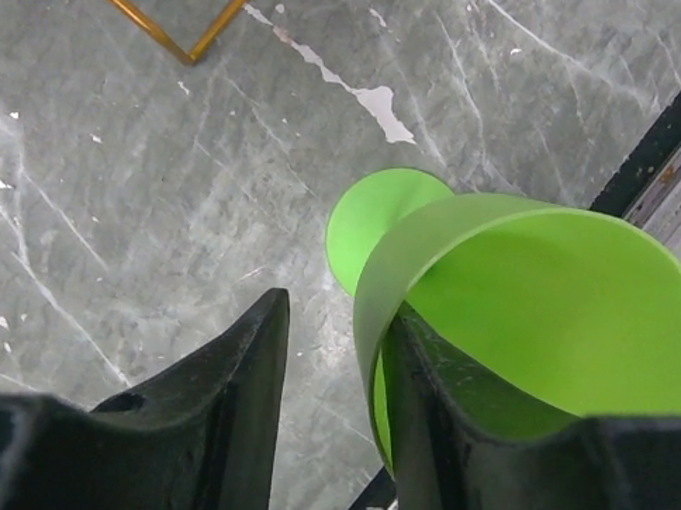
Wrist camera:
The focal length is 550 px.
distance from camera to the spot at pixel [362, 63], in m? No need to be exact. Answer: 0.27 m
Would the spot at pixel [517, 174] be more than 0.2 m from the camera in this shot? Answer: yes
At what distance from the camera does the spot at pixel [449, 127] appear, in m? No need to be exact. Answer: 0.28 m
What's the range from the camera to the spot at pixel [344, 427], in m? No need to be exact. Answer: 0.31 m
